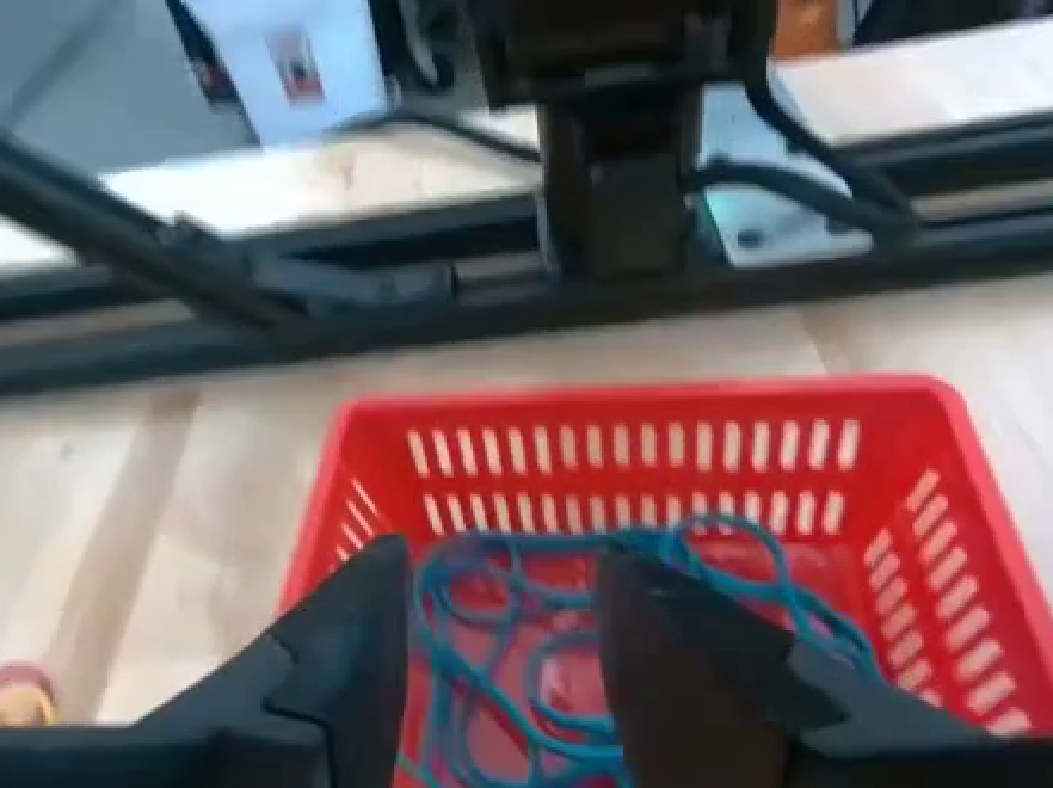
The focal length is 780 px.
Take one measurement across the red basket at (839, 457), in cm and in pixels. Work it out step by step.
True span ≈ 15.4 cm
Opposite edges: (328, 442), (1030, 567)
Span in pixels = √((1030 - 328)² + (567 - 442)²) = 713 px
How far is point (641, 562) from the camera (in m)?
0.096
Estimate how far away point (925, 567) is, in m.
0.175
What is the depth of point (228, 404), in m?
0.309
